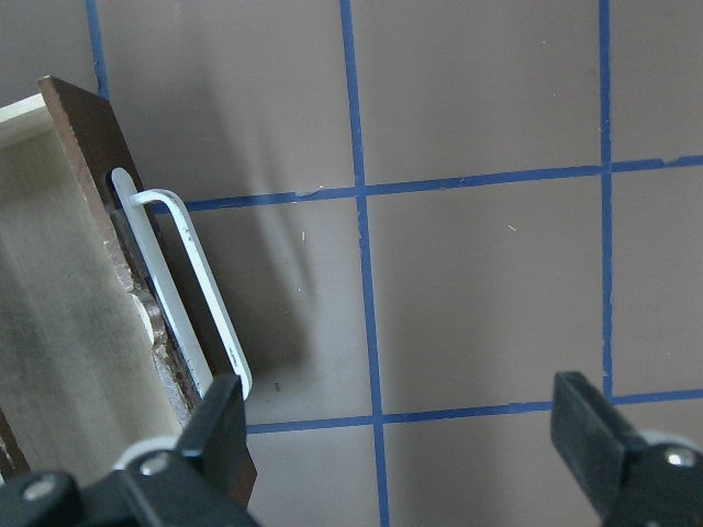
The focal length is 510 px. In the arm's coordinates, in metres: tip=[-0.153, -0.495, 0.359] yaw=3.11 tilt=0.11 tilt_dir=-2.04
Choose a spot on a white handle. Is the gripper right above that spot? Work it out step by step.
White handle: at (133, 200)
Where the gripper would land: (364, 262)
Offset right in the image ≈ -0.158 m
Offset up in the image ≈ 0.062 m
Image right, in the arm's axes = (cos(yaw), sin(yaw)) = (cos(3.11), sin(3.11)) = (-1.000, 0.032)
Image up, in the arm's axes = (-sin(yaw), cos(yaw)) = (-0.032, -1.000)
Move = offset right × image right + offset up × image up = -0.158 × (-1.000, 0.032) + 0.062 × (-0.032, -1.000) = (0.156, -0.067) m
Goal = tip + move = (-0.153, -0.495) + (0.156, -0.067) = (0.003, -0.562) m
Length of the move = √(0.156² + (-0.067)²) = 0.170 m
Lined up (within 0.02 m)? 0.170 ≥ 0.02, so no
